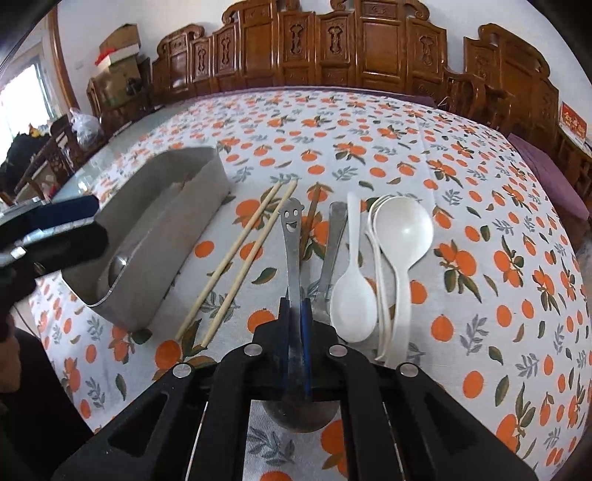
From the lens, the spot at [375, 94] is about 83.7 cm away.
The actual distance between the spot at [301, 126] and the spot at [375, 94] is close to 78.4 cm.
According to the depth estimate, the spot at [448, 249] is 17.9 cm from the camera.
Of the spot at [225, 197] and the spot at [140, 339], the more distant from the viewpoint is the spot at [225, 197].
